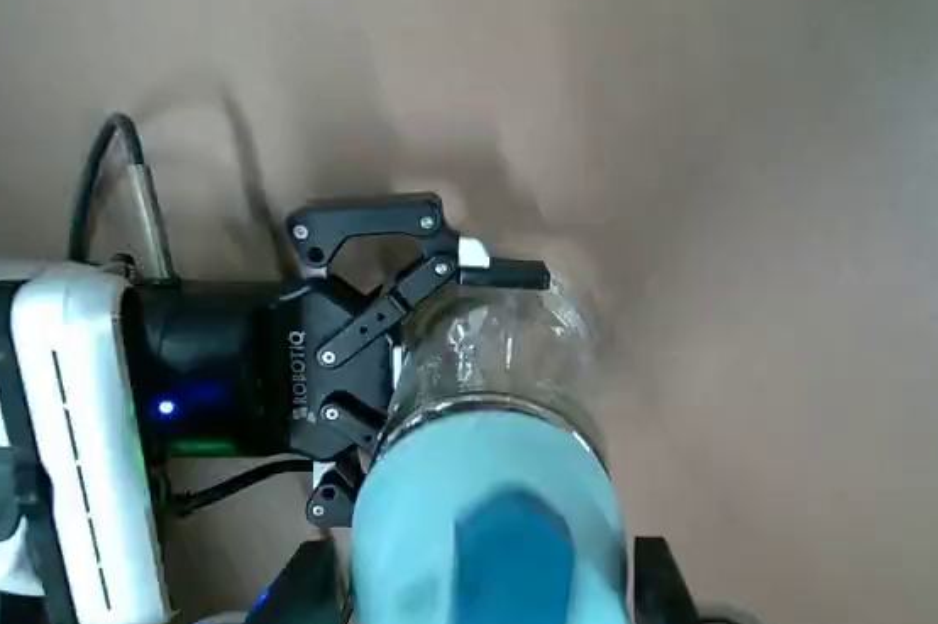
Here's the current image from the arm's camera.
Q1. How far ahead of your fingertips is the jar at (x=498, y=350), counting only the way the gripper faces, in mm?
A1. Close to 46 mm.

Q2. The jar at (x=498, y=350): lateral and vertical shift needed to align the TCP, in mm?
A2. Move 0 mm to the right and 43 mm up.

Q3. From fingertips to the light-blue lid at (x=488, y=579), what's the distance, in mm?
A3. Estimated at 46 mm.

